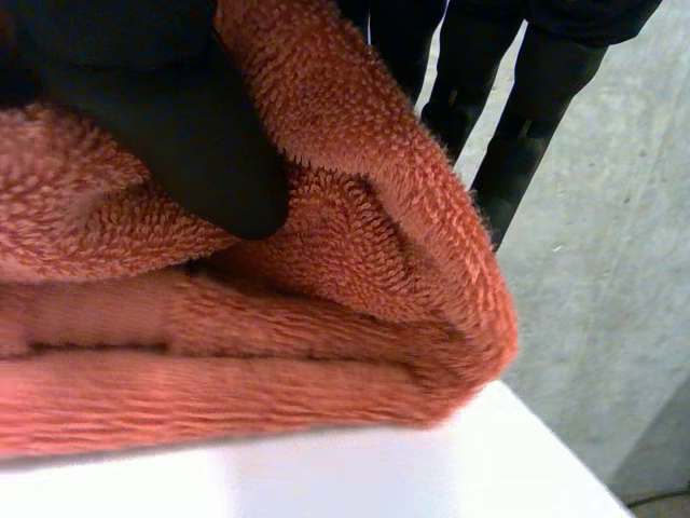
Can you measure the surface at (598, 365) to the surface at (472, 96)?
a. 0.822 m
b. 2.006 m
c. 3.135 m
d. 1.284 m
a
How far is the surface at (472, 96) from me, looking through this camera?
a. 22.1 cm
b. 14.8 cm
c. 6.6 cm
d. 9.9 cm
b
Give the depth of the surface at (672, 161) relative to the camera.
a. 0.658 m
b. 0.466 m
a
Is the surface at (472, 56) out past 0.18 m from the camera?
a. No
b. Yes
a
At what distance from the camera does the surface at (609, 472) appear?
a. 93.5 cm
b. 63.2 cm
a
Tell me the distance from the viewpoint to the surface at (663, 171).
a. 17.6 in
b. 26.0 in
b
